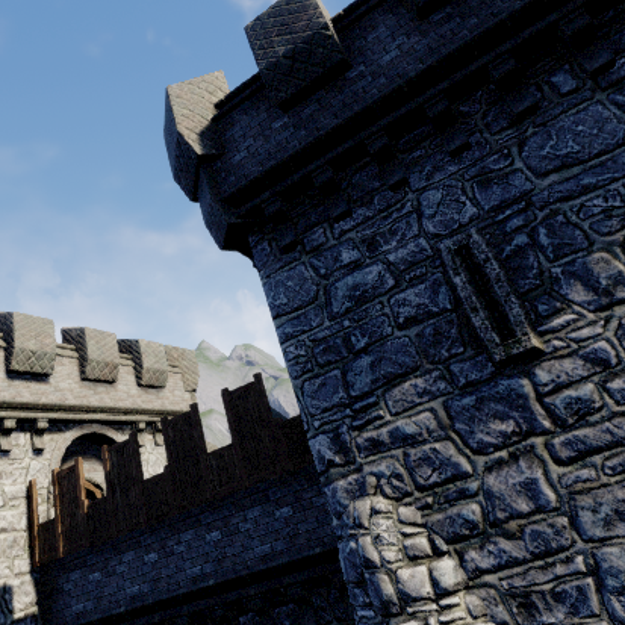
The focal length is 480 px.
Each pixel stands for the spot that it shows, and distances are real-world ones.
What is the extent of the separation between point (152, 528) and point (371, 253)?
28.7 feet

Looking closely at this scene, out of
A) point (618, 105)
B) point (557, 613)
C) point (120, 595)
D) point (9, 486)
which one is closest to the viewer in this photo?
point (557, 613)

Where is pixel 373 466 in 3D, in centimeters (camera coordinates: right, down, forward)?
(82, 210, 680)

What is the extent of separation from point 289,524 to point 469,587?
4.88m

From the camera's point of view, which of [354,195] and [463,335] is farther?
[354,195]

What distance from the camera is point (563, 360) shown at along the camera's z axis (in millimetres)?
6026

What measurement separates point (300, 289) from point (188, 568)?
7273mm

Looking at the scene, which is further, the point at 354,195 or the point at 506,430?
the point at 354,195

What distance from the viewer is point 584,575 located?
5533 millimetres

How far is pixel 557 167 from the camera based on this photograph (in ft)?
21.3

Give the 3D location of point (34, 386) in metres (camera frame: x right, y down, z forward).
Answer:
(-8.44, 2.19, 14.53)

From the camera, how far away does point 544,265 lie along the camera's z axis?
6.34m

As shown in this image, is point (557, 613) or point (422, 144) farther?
point (422, 144)

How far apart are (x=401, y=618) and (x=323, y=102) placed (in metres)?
7.46

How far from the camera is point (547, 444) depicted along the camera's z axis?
234 inches

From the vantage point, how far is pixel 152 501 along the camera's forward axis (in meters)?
11.5

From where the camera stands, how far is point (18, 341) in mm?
14094

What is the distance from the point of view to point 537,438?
19.7ft

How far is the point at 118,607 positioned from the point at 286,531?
16.2 feet

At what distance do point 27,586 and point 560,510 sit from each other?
13.2 meters

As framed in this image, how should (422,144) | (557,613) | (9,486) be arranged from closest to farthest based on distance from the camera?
(557,613)
(422,144)
(9,486)

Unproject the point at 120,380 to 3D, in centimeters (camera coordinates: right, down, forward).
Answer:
(-707, 243, 1770)

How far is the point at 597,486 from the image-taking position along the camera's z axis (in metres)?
5.64
